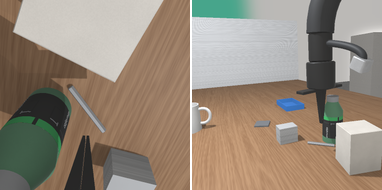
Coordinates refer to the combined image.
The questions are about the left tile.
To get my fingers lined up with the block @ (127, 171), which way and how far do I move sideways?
0.04 metres right
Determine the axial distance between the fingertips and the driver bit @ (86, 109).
Roughly 0.05 metres
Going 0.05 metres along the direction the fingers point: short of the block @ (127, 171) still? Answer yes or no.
No
